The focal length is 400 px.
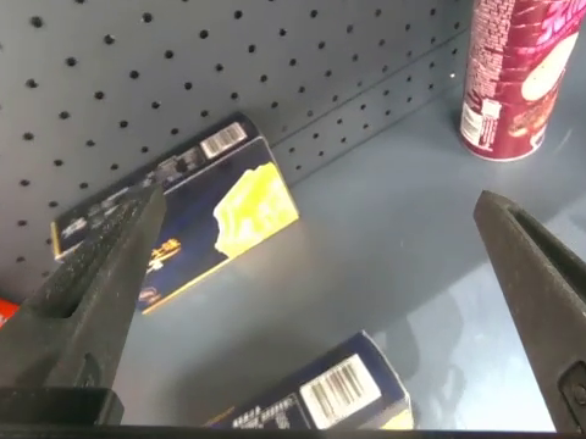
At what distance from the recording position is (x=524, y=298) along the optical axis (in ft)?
0.32

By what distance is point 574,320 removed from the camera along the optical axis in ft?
0.26

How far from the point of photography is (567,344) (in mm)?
83

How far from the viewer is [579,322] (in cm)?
7.9

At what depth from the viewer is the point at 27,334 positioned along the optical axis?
71mm

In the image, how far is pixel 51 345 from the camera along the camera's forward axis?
6.9 cm

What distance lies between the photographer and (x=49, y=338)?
7.1 cm

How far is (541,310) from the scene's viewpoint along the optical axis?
91mm
